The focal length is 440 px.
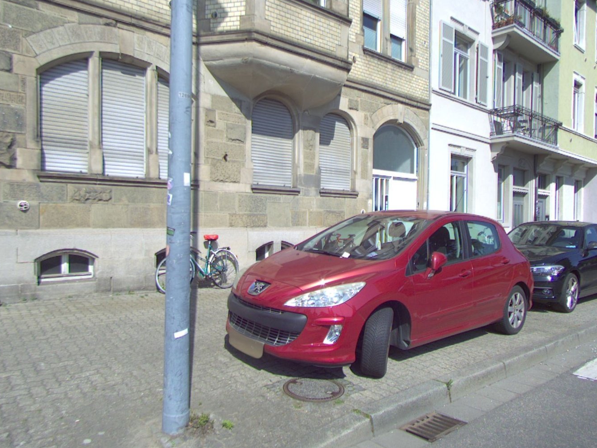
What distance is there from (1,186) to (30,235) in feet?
2.47

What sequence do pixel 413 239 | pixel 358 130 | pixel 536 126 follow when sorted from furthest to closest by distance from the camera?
pixel 536 126 → pixel 358 130 → pixel 413 239

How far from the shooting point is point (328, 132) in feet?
34.2

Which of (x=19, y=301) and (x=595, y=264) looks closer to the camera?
(x=19, y=301)

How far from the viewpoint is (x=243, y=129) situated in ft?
28.4

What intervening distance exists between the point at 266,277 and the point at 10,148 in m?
4.45

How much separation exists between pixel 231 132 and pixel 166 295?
125 inches

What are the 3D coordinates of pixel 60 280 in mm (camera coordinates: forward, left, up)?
(6649, 3598, -824)

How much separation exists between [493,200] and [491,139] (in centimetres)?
199

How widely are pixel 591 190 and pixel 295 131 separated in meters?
18.7

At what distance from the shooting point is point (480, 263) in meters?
5.04

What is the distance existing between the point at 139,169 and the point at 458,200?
10776 mm

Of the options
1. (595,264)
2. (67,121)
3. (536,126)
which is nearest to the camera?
(67,121)

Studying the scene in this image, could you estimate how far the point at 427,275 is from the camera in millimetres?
4362

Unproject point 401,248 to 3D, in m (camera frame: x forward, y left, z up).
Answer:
(4.39, -1.01, -0.24)

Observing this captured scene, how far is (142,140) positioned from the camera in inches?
298

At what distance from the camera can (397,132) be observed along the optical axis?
43.4 ft

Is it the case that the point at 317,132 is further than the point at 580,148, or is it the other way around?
the point at 580,148

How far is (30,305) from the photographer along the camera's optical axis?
6023 mm

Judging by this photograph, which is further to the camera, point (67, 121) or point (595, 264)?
point (595, 264)

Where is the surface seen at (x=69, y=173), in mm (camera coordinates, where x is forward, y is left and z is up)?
(6594, 3426, 733)

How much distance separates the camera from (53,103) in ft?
22.0

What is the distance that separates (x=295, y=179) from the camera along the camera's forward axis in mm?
9639
